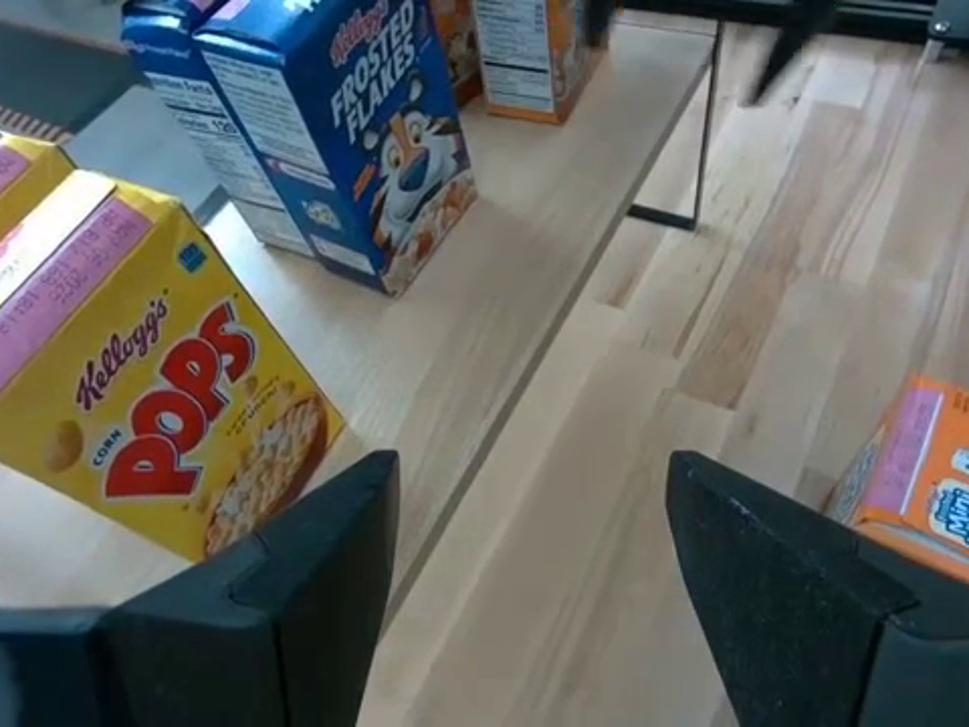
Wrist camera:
> How far forward of the tool tip is the blue box near (328, 67), along the tool axis, in m? Reply in plain English.
The blue box near (328, 67): 0.133 meters.
> Distance from the end of the fingers to the orange box near (919, 497), please. Report lengths in m. Reply in plain English.
Roughly 0.185 meters.
> Which way, and how far, should the hand shift sideways to be centered on the yellow cereal box near (99, 360), in m? Reply in plain English.
Just about 0.104 meters left.
> From the wrist camera's point of view, how high or low is the yellow cereal box near (99, 360) relative to the gripper's aim, in m? Reply in plain English.
Go 0.003 meters up.
> in the cam frame, jaws up or down toward the blue box near (328, 67)
Reply in plain English.
Direction: up.
> What lateral correction lines the TCP up with the blue box near (328, 67), in m? Reply in plain English.
Looks like 0.060 meters left.
> how far forward must the claw go to be level with the yellow cereal box near (99, 360)
Report lengths in m. Reply in plain English.
0.054 meters forward.
